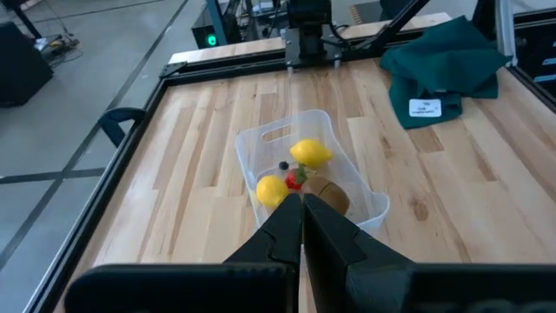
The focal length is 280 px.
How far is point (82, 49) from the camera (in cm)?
333.6
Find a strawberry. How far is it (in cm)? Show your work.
Pixel: (296, 176)
Edges: (290, 188), (302, 165)
Size in the image = sqrt((302 - 290)**2 + (188 - 165)**2) = 26 px
Actual size ~ 3.6 cm
Depth = focal length * actual size / size in the image = 280 * 3.6 / 26 = 38.8 cm
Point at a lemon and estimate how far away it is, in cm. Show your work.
Pixel: (309, 152)
Edges: (298, 142), (322, 163)
Size in the image = sqrt((322 - 298)**2 + (163 - 142)**2) = 32 px
Actual size ~ 4.6 cm
Depth = focal length * actual size / size in the image = 280 * 4.6 / 32 = 40.2 cm
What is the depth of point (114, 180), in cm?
47.5
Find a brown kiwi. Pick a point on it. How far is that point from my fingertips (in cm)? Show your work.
Where the fingertips would meet: at (306, 208), depth ~ 11.0 cm
Brown kiwi: at (317, 186), depth ~ 34.8 cm
Ahead = object depth - fingertip depth = 34.8 - 11.0 = 23.8 cm
Right of the fingertips ~ 3.6 cm
Down from the fingertips ~ 1.4 cm
Distance = sqrt(ahead**2 + right**2 + down**2) = sqrt(23.8**2 + 3.6**2 + 1.4**2) = 24.1 cm
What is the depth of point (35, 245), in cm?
146.1
